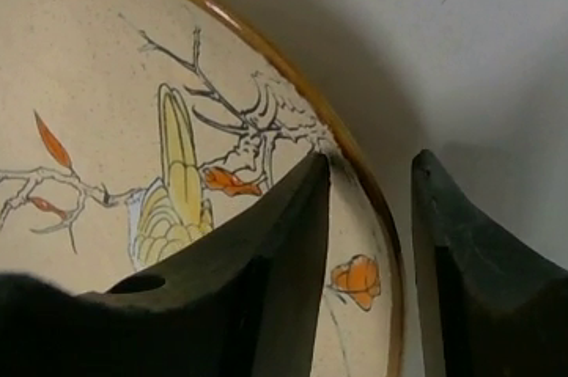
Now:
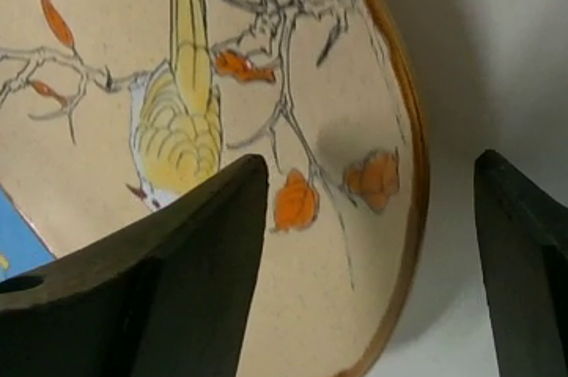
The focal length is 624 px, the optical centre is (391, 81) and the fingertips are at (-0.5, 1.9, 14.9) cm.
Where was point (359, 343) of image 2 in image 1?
out of view
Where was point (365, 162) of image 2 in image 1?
[350, 264]
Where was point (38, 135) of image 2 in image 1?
[40, 247]
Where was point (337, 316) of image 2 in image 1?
out of view
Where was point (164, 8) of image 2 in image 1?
[154, 132]
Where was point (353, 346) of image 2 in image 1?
out of view
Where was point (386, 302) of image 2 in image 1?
out of view
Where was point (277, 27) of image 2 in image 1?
[259, 147]
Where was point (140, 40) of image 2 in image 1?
[134, 160]
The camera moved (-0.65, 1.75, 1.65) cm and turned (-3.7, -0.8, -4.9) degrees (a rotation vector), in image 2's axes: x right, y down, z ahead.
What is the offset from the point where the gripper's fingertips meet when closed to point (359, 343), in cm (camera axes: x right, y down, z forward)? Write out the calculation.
In image 1: out of view, so can't triangulate
Depth by eye: about 17.4 cm
Right of the camera = (x - centre x) * depth / focal length = (359 - 391) * 17.4 / 624 = -0.9 cm
Down from the camera = (y - centre y) * depth / focal length = (343 - 81) * 17.4 / 624 = 7.3 cm
Offset = (right, down, depth) - fingertips = (-0.9, 7.3, 17.4) - (-0.5, 1.9, 14.9) = (-0.4, 5.4, 2.5) cm
Between the fingers? no
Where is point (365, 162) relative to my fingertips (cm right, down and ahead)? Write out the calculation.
In image 1: (350, 264)
Lens distortion: small
Without the rotation = (350, 264) rotated by (3.7, 0.8, 4.9) degrees = (346, 217)
Shift in y = 217 - 162 = 55 px
Pixels from centre = 217 - 81 = 136 px
Depth = (focal length * move down - pixels from centre * move ahead) / shift = (624 * 1.75 - 136 * 1.65) / 55 = (1092 - 224.4) / 55 = 867.6 / 55 = 15.8 cm
Right of the camera = (x - centre x) * depth / focal length = (365 - 391) * 15.8 / 624 = -0.7 cm
Down from the camera = (y - centre y) * depth / focal length = (162 - 81) * 15.8 / 624 = 2.1 cm
Offset = (right, down, depth) - fingertips = (-0.7, 2.1, 15.8) - (-0.5, 1.9, 14.9) = (-0.2, 0.2, 0.9) cm
Between the fingers? yes
